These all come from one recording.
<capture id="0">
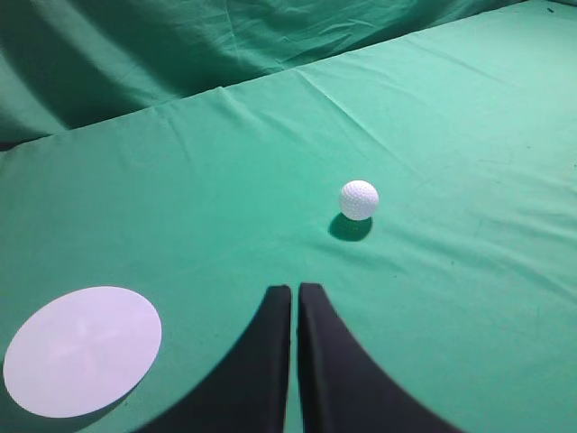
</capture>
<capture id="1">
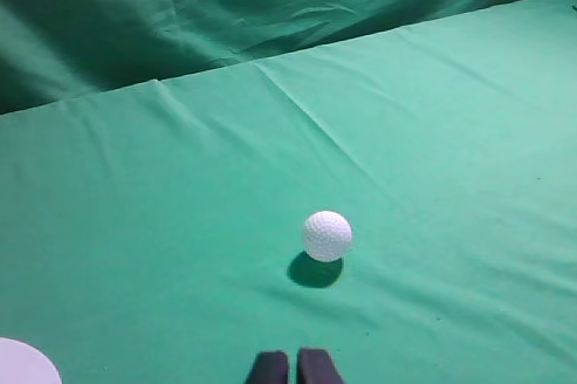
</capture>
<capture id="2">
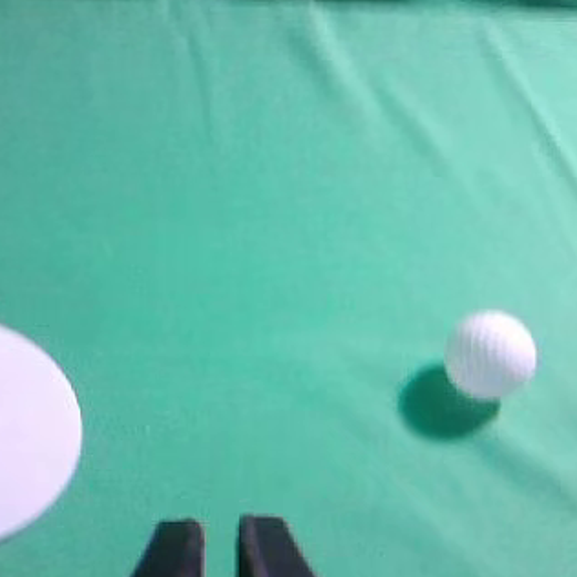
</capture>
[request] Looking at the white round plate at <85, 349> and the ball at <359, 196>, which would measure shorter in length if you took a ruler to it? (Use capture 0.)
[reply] The ball
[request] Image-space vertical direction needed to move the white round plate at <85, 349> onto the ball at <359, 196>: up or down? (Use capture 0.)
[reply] Up
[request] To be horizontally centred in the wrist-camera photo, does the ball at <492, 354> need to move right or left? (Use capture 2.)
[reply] Left
